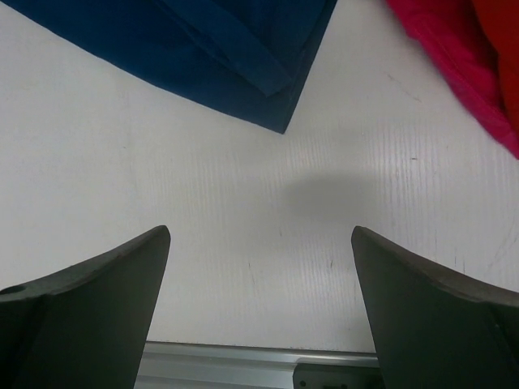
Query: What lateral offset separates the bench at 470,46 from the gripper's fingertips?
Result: I can't find the bench in this picture.
Query: Find the pink cloth. Give the pixel, then the depth in metres.
Result: 455,57, 0.244 metres
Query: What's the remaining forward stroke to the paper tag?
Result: I can't find the paper tag in this picture.
